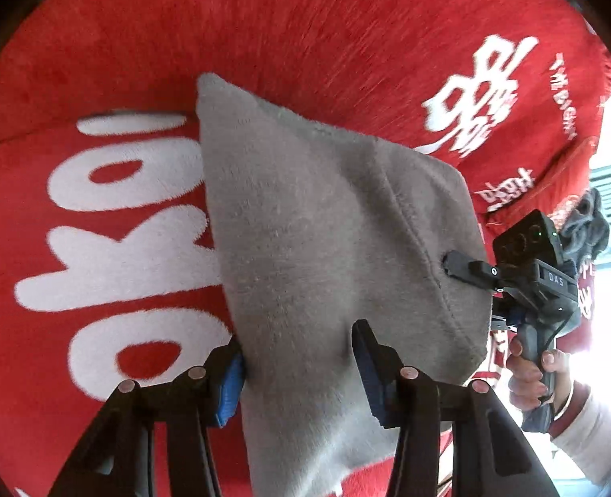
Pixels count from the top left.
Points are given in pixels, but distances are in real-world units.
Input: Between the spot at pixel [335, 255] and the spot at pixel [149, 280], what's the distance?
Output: About 118 millimetres apart.
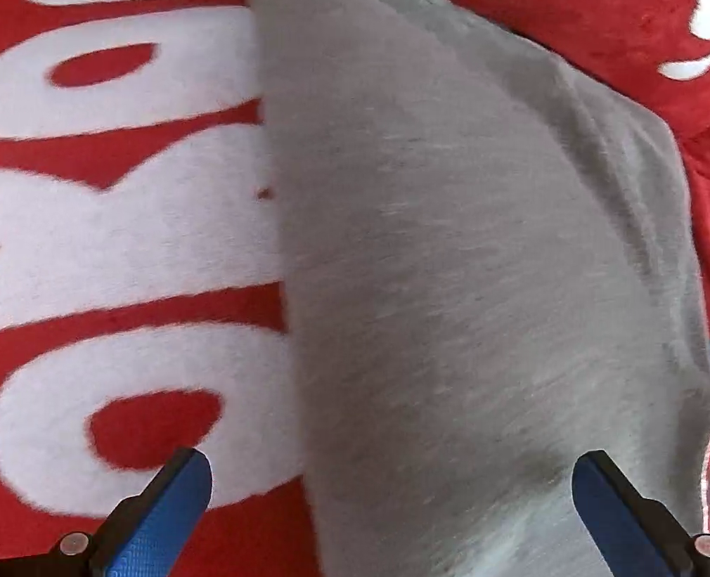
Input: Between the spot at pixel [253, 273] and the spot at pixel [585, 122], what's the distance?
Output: About 152 millimetres apart.
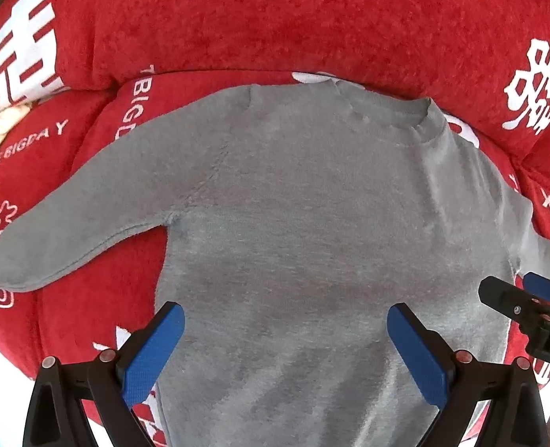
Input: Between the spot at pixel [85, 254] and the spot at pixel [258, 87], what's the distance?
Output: About 258 millimetres apart.
